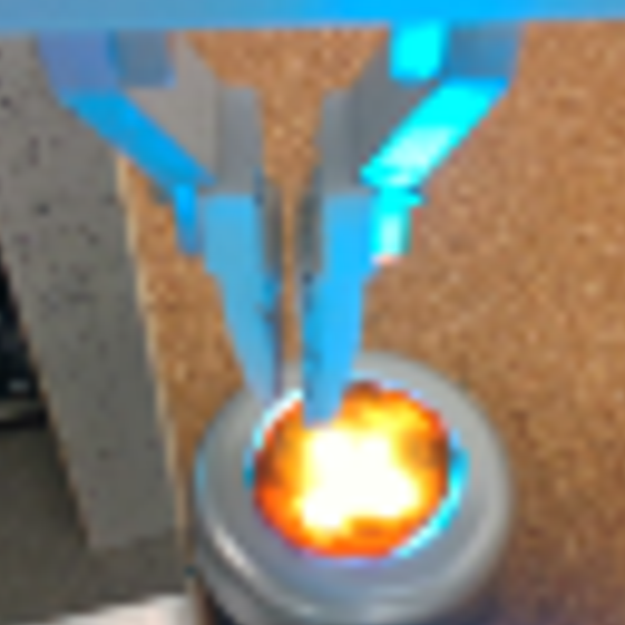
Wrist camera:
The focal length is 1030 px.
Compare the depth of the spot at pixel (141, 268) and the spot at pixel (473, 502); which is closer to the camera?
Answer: the spot at pixel (473, 502)
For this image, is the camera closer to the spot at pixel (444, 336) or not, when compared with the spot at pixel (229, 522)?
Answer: no
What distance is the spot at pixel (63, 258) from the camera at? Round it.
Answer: 45 inches
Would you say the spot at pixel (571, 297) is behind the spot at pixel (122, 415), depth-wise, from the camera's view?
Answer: no
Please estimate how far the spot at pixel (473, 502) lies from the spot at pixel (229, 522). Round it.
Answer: 2 inches
